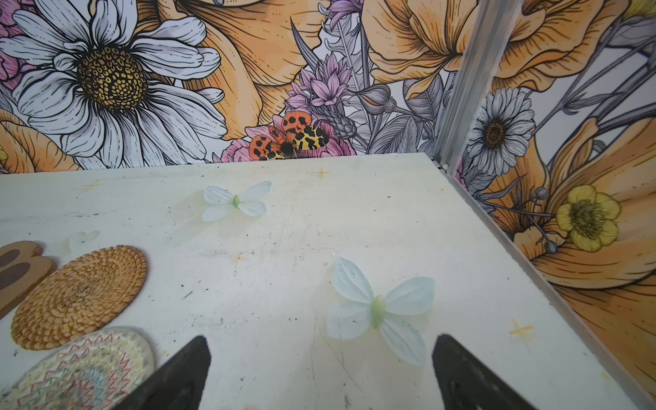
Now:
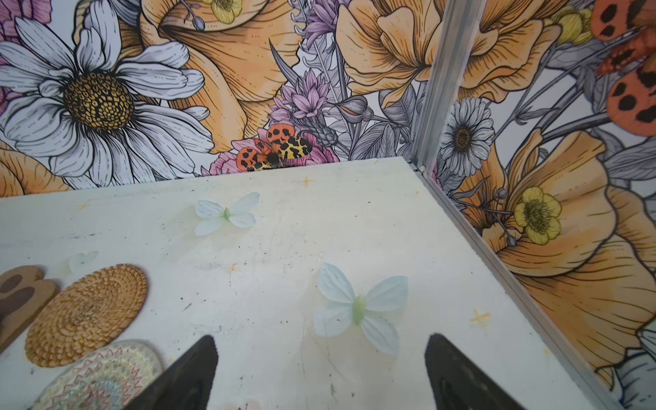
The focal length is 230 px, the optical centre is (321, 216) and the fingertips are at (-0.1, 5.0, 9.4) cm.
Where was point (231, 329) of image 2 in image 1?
[234, 323]
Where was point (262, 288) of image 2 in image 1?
[269, 281]
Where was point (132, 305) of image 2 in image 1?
[129, 289]
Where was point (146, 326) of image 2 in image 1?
[141, 313]
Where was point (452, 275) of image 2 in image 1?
[486, 281]
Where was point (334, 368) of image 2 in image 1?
[349, 377]
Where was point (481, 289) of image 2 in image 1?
[521, 298]
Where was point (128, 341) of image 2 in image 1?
[121, 327]
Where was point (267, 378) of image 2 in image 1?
[270, 381]
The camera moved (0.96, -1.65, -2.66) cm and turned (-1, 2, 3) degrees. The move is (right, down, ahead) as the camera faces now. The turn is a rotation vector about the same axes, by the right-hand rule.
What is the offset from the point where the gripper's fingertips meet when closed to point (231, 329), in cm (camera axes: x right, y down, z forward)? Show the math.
Same point in image 1: (234, 323)
Lens distortion: small
Without the rotation = (234, 323) rotated by (1, -2, -3) degrees = (231, 324)
Shift in y = 324 − 329 = -5 px, too small to triangulate
Estimated depth ≈ 23.4 cm
Right of the camera ≈ -9.1 cm
Down from the camera ≈ 10.7 cm
From the fingertips = (right, down, depth) − fingertips = (-9.1, 10.7, 23.4) − (-0.1, 5.0, 9.4) = (-9.0, 5.7, 14.0) cm
Between the fingers? no
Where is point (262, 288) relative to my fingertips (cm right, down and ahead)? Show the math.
Same point in image 1: (269, 281)
Lens distortion: small
Without the rotation = (269, 281) rotated by (1, -2, -3) degrees = (264, 280)
Shift in y = 280 − 288 = -8 px, too small to triangulate
Estimated depth ≈ 26.6 cm
Right of the camera ≈ -6.9 cm
Down from the camera ≈ 7.8 cm
From the fingertips = (right, down, depth) − fingertips = (-6.9, 7.8, 26.6) − (-0.1, 5.0, 9.4) = (-6.8, 2.8, 17.2) cm
Between the fingers? no
